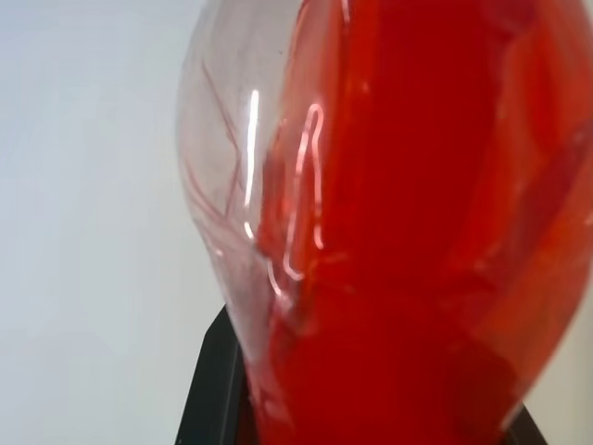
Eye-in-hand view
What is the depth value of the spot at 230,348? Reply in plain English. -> About 6.9 centimetres.
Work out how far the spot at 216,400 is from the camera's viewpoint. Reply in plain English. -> I'd say 6.1 centimetres.
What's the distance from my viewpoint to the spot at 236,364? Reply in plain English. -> Its depth is about 6.6 centimetres.
